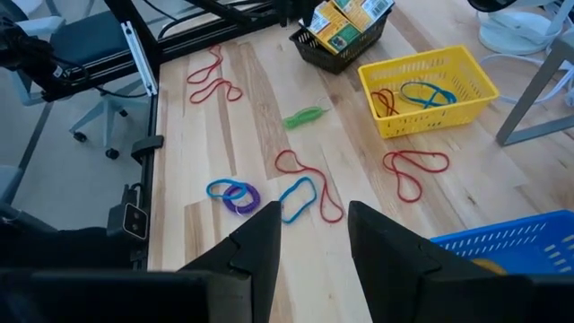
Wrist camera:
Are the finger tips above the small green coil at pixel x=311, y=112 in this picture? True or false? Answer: False.
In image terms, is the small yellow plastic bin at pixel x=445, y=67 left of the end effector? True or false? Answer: False.
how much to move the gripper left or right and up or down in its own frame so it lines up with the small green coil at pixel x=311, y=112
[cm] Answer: Shift 2.9 centimetres right and 3.5 centimetres down.
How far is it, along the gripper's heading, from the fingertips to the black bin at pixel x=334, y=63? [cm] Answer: It's 41.7 centimetres.
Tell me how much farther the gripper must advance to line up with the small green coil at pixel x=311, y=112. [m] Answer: 0.384 metres more.
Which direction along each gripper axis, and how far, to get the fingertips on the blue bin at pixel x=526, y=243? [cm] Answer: Shift 23.8 centimetres right, 12.8 centimetres down and 15.7 centimetres forward.
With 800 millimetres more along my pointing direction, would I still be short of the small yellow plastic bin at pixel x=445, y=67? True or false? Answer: False.
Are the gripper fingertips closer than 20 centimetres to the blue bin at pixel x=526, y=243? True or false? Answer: False.
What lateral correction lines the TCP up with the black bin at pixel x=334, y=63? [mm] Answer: From here, 66 millimetres right.
